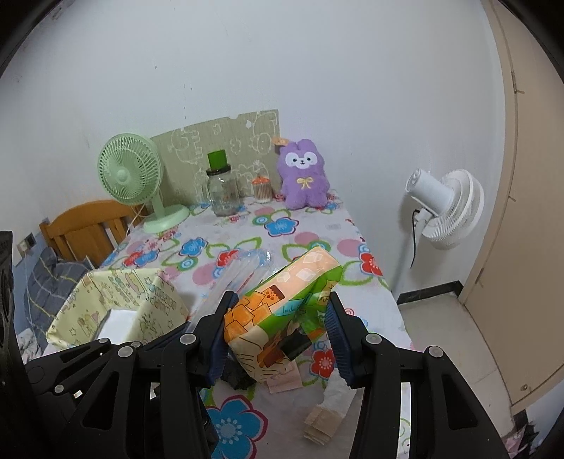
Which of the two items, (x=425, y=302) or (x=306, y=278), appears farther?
(x=425, y=302)

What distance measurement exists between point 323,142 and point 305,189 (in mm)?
203

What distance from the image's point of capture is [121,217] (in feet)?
2.45

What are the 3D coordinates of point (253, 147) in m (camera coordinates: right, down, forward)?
(-0.085, -0.307, 0.655)

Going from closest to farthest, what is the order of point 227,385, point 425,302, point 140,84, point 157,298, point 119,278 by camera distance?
point 227,385, point 157,298, point 119,278, point 140,84, point 425,302

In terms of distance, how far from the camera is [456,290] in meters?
1.04

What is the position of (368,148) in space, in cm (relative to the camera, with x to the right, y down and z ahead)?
(30.0, -31.7, 65.0)

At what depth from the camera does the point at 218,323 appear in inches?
3.49

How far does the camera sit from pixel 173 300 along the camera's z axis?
28.4 centimetres

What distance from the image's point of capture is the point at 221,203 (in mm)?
596

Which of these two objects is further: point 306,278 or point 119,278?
point 119,278

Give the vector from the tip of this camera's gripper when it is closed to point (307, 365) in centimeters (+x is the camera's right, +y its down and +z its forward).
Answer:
(3.3, 11.6, 10.8)

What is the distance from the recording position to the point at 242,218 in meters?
0.60

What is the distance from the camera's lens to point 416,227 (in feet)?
2.07

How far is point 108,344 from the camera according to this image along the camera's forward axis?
93 mm

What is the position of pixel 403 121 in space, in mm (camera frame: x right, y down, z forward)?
(433, -422, 584)

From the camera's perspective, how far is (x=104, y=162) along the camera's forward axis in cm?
42.9

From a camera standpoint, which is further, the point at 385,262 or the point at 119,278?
the point at 385,262

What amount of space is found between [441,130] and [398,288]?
0.68 m

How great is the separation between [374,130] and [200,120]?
1.901 ft

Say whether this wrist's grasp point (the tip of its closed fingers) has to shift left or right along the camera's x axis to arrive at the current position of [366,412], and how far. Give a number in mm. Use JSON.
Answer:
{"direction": "right", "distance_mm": 24}

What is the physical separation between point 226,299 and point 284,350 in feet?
0.14

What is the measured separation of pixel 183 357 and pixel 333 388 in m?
0.20

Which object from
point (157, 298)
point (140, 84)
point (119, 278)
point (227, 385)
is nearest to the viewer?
point (227, 385)

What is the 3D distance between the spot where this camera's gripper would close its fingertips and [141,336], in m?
0.19

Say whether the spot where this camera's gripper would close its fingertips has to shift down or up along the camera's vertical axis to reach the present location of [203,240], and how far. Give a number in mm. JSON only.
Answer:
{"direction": "up", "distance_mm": 41}

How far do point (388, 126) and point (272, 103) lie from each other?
0.40m
